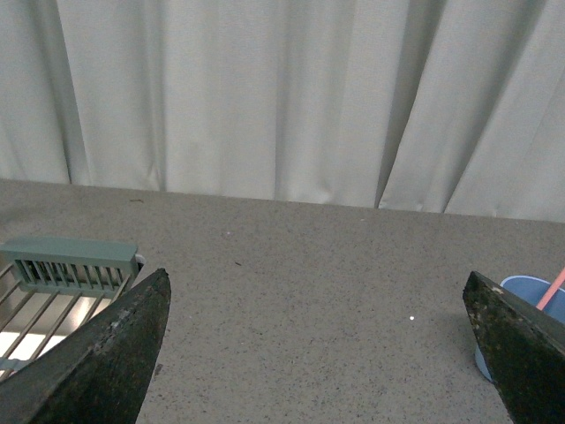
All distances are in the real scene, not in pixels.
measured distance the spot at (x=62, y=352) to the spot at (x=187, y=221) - 538 mm
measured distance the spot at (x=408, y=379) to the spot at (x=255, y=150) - 412 mm
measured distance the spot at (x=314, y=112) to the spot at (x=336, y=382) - 399 mm
